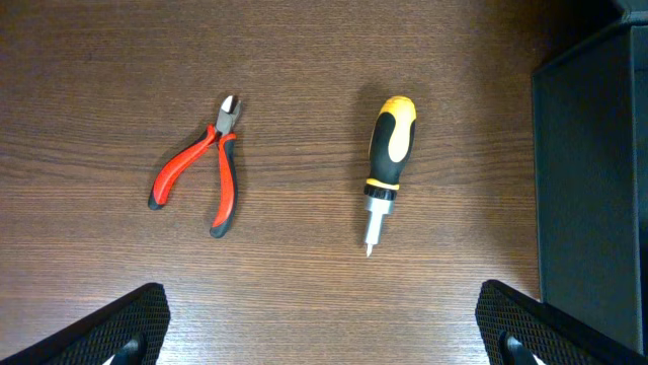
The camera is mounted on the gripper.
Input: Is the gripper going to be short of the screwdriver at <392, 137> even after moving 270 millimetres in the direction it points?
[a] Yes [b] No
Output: b
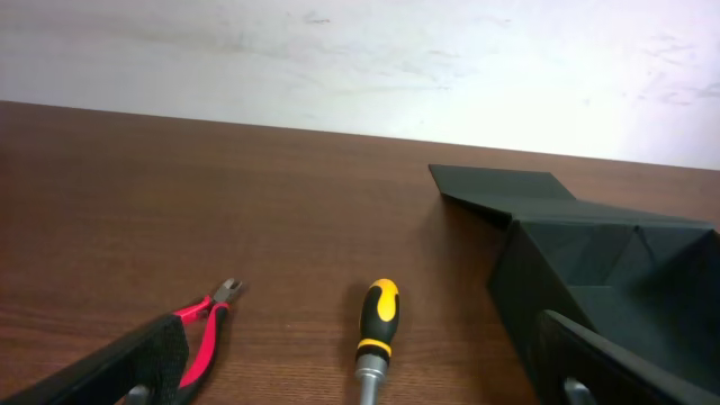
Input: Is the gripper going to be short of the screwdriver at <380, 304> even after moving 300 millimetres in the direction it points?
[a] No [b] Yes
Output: a
